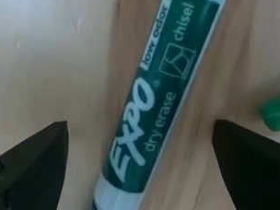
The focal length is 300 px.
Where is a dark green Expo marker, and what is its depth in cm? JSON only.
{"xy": [156, 90], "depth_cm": 8.6}
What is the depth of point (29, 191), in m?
0.070
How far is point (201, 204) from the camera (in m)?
0.117
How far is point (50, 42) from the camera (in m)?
0.100
